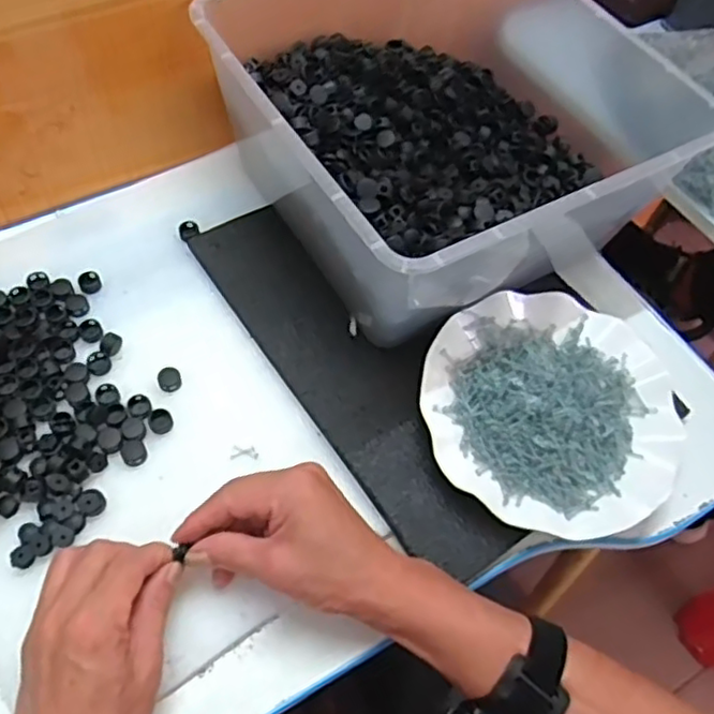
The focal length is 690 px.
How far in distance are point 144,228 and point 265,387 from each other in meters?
0.184

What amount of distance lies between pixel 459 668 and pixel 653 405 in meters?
0.244

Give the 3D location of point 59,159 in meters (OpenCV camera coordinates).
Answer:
(-0.246, -0.163, 0.550)

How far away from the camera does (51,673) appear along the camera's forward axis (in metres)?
0.356

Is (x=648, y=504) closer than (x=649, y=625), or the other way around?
(x=648, y=504)

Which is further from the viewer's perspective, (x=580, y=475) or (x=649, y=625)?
(x=649, y=625)

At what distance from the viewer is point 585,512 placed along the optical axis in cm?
47.0

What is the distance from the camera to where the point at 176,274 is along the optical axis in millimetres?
560

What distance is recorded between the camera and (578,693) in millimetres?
384

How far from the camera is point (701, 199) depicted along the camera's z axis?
1.879 feet

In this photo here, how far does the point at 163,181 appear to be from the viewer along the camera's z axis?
0.601 metres

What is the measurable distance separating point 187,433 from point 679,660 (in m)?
1.051

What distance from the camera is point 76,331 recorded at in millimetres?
516

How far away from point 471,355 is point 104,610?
0.301m

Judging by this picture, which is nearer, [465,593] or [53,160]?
[465,593]

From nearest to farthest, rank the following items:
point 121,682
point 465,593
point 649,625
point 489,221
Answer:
point 121,682 → point 465,593 → point 489,221 → point 649,625

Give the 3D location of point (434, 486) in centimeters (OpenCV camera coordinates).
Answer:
(5.3, 8.9, 48.3)

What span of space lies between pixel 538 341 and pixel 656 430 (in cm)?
10.4

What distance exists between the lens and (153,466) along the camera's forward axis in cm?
47.9

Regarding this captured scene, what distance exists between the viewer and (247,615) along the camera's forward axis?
43.4cm

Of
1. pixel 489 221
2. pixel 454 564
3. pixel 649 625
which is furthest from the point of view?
pixel 649 625

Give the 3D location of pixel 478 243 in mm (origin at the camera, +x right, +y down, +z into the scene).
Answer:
(72, -68, 416)

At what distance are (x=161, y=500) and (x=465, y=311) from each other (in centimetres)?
26.1
